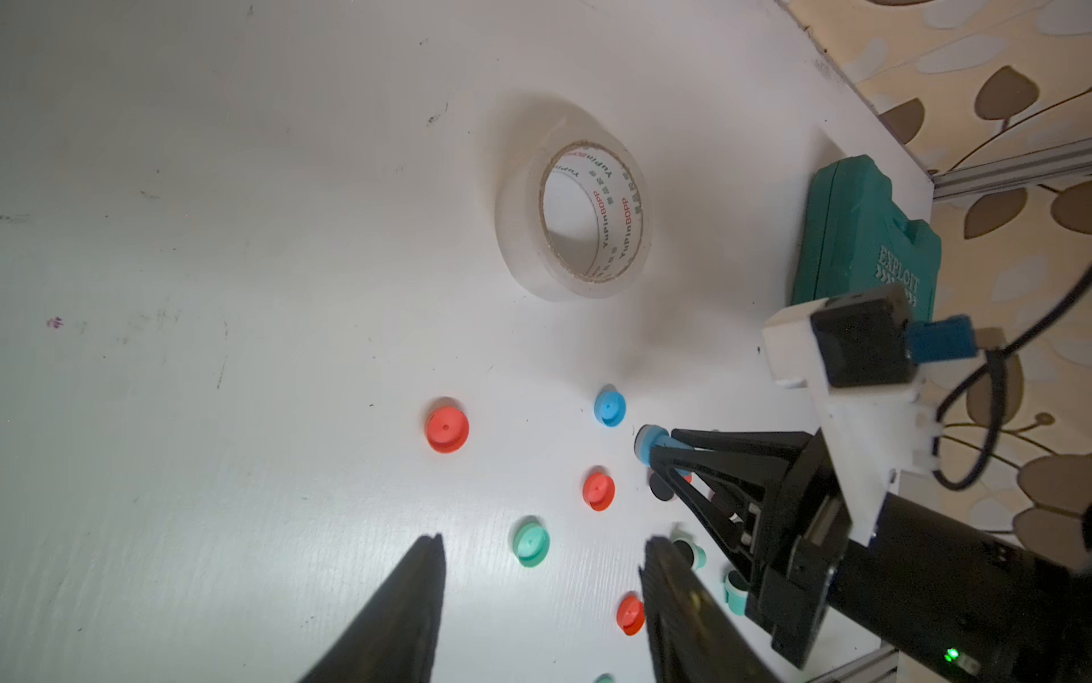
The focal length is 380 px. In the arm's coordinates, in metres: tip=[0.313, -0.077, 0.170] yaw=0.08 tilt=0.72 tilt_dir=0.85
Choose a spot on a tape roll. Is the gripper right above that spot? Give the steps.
Tape roll: pixel (517, 237)
Spot straight below the gripper: (407, 433)
Gap right in the image ≈ 0.056 m
Gap up in the image ≈ 0.110 m
Image right, in the arm's axes = (cos(yaw), sin(yaw)) = (cos(0.08), sin(0.08)) = (0.997, 0.080)
Image up, in the arm's axes = (-sin(yaw), cos(yaw)) = (-0.080, 0.997)
Move = gap right · image right + gap up · image up = 0.056 · (0.997, 0.080) + 0.110 · (-0.080, 0.997) = (0.047, 0.114) m
Goal = tip + move = (0.313, -0.077) + (0.047, 0.114) = (0.360, 0.037) m
Length of the move = √(0.047² + 0.114²) = 0.123 m
Lined up (within 0.02 m)? 0.123 ≥ 0.02, so no
